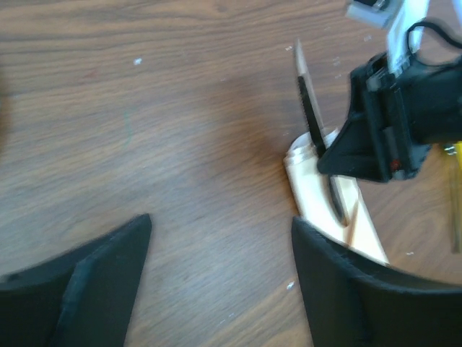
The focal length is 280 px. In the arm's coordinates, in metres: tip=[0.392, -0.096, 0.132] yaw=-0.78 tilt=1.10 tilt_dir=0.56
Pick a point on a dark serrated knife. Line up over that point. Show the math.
Dark serrated knife: pixel (312, 119)
Where the gripper would land: (171, 227)
Offset right in the picture ≈ 0.132 m
Offset up in the picture ≈ 0.111 m
Picture right, in the arm's axes = (cos(yaw), sin(yaw)) = (cos(-0.78), sin(-0.78)) = (0.711, -0.703)
Picture up, in the arm's axes = (-sin(yaw), cos(yaw)) = (0.703, 0.711)
Move = offset right × picture right + offset up × picture up = 0.132 × (0.711, -0.703) + 0.111 × (0.703, 0.711) = (0.172, -0.014) m
Target = tip + move = (0.392, -0.096) + (0.172, -0.014) = (0.564, -0.110) m
Length of the move = √(0.172² + (-0.014)²) = 0.173 m
Lined up before the move (within 0.02 m)? 0.173 ≥ 0.02, so no
